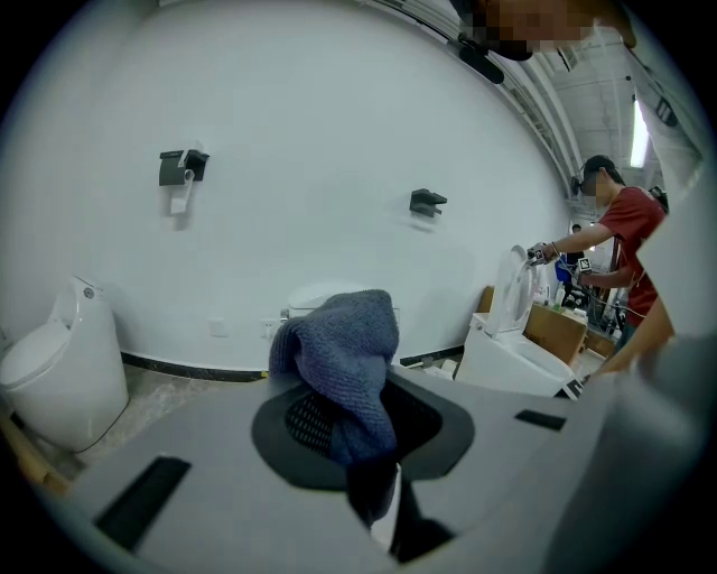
Q: The point at <490, 298> and the nubbly blue knit cloth near <342, 358>: which one is nearer to the camera?
A: the nubbly blue knit cloth near <342, 358>
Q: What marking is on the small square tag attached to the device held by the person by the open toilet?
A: A black-and-white square marker pattern
Q: In terms of distance from the camera, does the point at <448, 387> exceed the point at <270, 182>? Write 1 for yes and 0 for no.
A: 0
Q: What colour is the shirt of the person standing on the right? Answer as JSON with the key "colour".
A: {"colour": "red"}
Q: distance from camera to the point at <332, 349>?
A: 7.6 centimeters
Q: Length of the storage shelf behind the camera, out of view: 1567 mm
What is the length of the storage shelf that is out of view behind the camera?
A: The storage shelf is 1567 mm long.
Q: What is the true 3D distance from the nubbly blue knit cloth near <342, 358> to the point at <448, 387>?
A: 5.6 centimeters
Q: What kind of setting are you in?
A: An indoor room set up with several toilets
